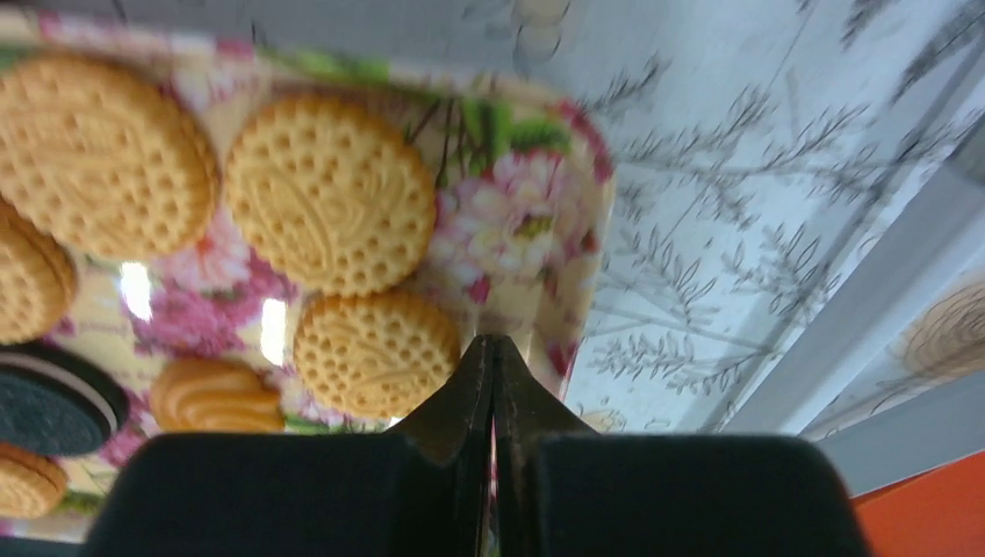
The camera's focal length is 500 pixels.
Find the true width of the round tan cookie at pixel (x=330, y=185). (in inches)
Answer: 1.8 inches
Estimate the camera's range to the round tan cookie at pixel (x=330, y=185). (in inches)
Answer: 4.4 inches
depth from camera for the floral tray
(in inches)
Answer: 5.7 inches
what depth is the black cookie at pixel (x=63, y=400) at
(in inches)
Answer: 6.2 inches
